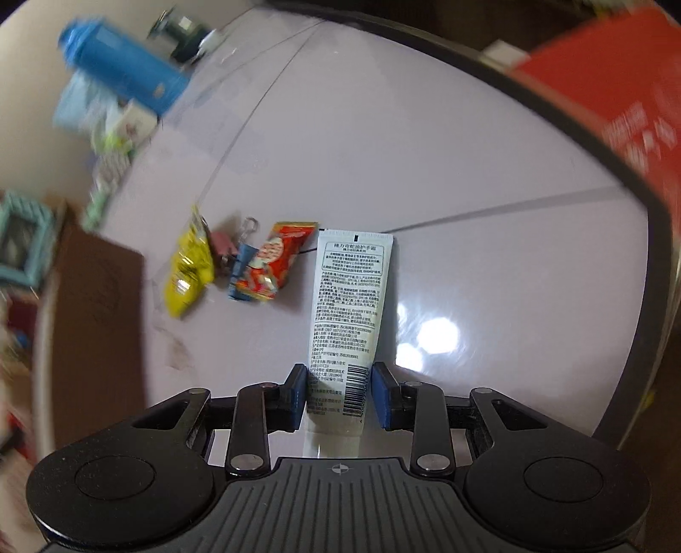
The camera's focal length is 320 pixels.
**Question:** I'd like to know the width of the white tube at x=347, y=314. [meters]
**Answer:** about 0.032m

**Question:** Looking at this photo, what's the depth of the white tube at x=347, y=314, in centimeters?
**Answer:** about 15.1cm

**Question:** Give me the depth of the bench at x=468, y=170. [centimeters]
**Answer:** about 18.8cm

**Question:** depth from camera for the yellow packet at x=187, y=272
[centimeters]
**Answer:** about 28.0cm

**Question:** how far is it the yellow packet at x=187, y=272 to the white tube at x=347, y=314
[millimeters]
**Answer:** about 199mm

